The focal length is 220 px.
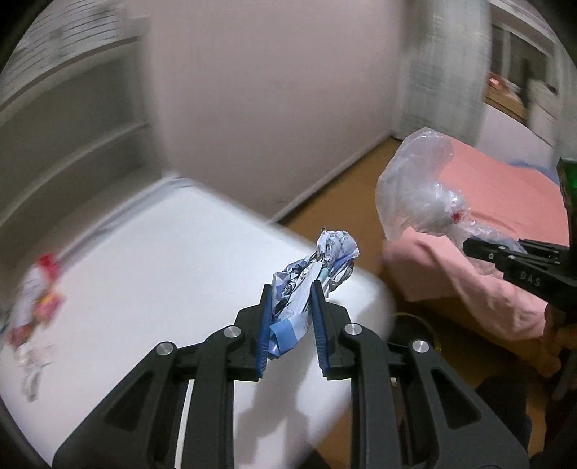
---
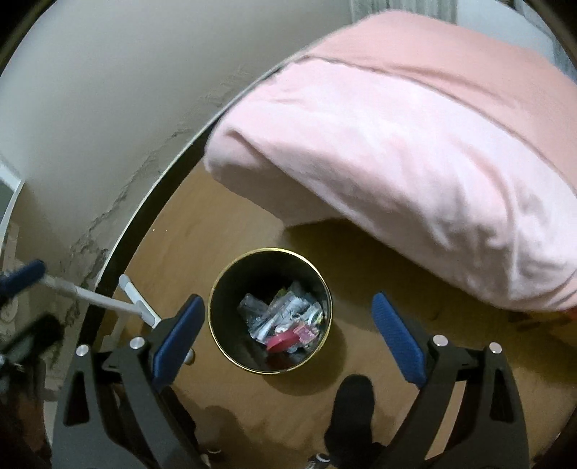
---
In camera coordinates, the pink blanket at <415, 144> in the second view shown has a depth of 24.5 centimetres.
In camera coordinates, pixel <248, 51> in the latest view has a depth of 90.1 centimetres.
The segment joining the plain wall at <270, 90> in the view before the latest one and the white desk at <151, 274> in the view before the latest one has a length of 79.8 centimetres.
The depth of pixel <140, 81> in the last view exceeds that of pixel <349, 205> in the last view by 27.8 centimetres.
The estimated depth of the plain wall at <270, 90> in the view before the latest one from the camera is 73.1 centimetres.
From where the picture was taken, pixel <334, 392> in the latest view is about 49.7 centimetres away.
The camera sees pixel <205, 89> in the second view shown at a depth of 83.5 centimetres.
